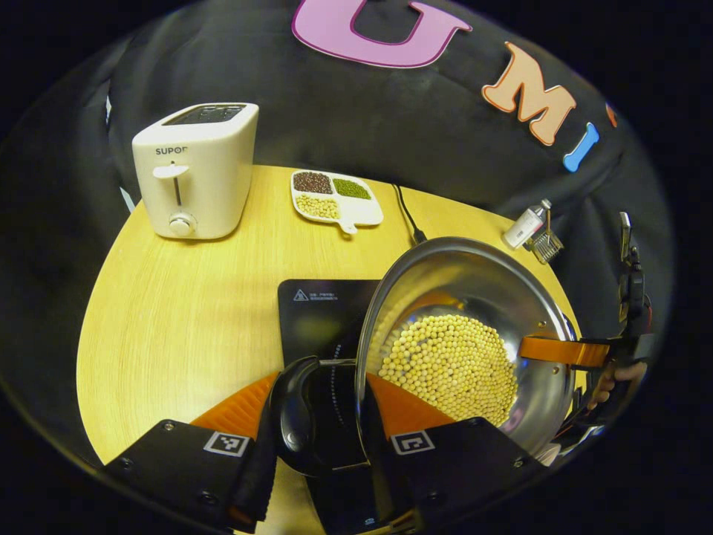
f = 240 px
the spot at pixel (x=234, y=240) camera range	0.263 m
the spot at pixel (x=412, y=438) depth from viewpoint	0.061 m
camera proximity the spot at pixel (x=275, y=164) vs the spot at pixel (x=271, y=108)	the spot at pixel (x=271, y=108)
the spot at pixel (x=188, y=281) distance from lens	0.205 m
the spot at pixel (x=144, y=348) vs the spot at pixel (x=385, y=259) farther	the spot at pixel (x=385, y=259)
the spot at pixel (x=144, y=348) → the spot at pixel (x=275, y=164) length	0.411 m
